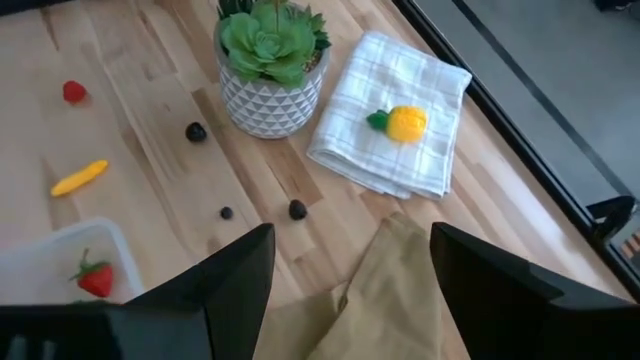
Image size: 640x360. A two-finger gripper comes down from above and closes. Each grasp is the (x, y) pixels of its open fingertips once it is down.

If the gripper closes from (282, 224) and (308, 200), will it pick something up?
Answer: Yes

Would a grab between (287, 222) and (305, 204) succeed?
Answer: Yes

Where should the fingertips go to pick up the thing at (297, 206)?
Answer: [[282, 222], [307, 201]]

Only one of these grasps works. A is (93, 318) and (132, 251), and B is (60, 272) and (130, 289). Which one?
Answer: B

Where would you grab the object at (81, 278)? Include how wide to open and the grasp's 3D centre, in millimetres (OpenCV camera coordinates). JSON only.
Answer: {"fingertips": [[74, 309], [120, 244]], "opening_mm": 75, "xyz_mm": [-249, 104, 350]}

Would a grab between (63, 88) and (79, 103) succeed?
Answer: Yes

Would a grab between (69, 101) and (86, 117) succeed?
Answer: No

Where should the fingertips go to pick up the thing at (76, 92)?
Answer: [[65, 107], [86, 83]]

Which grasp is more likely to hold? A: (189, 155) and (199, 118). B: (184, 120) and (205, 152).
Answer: B

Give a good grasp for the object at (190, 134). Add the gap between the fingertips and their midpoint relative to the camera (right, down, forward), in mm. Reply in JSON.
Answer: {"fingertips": [[190, 118], [202, 152]], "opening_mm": 55, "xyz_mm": [-177, -61, 438]}

